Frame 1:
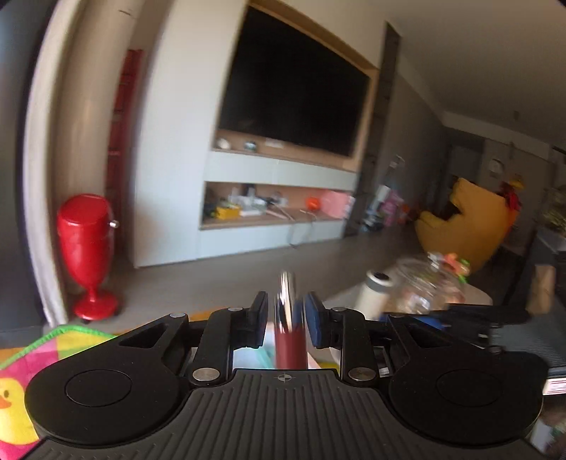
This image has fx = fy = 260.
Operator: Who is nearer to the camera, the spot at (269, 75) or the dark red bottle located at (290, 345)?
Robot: the dark red bottle located at (290, 345)
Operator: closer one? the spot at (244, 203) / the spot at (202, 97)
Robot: the spot at (202, 97)
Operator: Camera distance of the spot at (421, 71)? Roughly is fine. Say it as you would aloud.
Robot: three hundred twenty-six centimetres
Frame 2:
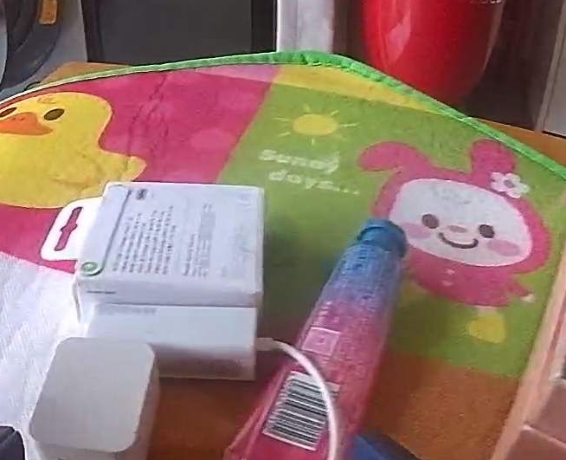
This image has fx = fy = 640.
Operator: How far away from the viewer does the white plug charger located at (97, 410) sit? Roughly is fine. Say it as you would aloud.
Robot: eighteen centimetres
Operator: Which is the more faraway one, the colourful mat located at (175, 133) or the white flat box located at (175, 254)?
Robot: the colourful mat
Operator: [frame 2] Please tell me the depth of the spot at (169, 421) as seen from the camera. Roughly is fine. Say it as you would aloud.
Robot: twenty-one centimetres
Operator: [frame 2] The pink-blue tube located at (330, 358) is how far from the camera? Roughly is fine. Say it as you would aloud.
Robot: twenty-two centimetres
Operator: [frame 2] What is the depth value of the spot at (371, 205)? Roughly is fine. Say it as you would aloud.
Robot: thirty-one centimetres
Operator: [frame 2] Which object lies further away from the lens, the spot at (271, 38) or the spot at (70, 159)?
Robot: the spot at (271, 38)
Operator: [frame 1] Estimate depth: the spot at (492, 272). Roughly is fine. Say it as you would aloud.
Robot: three hundred twenty-two centimetres
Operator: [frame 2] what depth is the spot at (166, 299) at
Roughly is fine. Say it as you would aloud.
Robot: twenty-three centimetres
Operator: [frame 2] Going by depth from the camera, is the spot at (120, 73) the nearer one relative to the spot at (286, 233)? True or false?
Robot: false
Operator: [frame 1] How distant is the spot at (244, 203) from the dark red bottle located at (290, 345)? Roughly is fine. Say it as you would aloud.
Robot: two hundred fifteen centimetres
